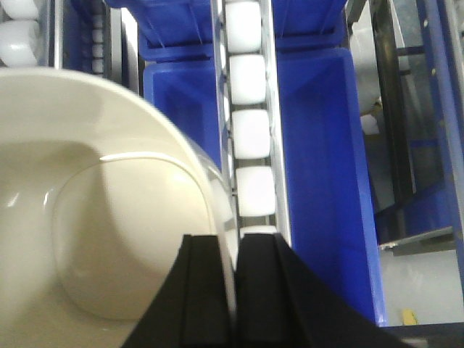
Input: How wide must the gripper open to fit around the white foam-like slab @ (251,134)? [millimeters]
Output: 21 mm
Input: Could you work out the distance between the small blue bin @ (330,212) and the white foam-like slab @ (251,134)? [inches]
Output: 21.2 in
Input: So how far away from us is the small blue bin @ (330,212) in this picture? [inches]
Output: 27.9 in
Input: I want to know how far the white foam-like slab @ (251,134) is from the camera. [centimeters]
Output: 21.5 cm
